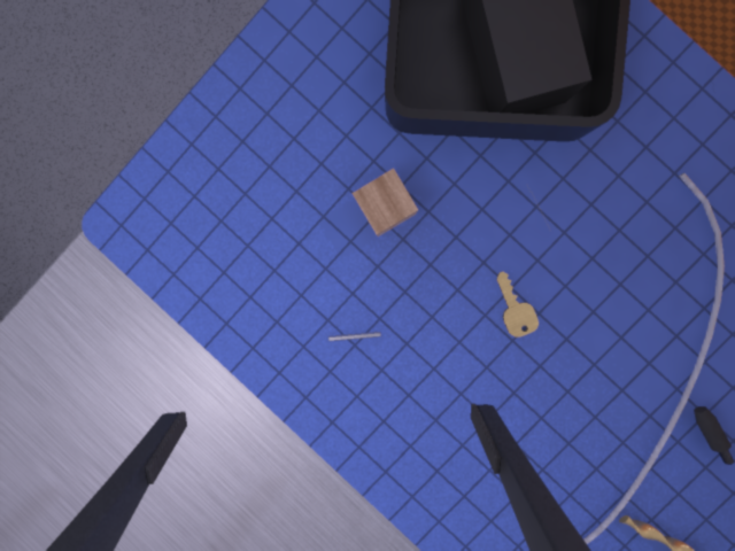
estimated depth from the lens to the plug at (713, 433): 26.0 cm
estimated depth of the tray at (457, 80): 26.6 cm
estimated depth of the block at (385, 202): 24.8 cm
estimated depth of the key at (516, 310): 27.0 cm
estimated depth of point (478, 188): 27.1 cm
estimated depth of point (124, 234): 28.4 cm
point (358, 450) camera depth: 28.2 cm
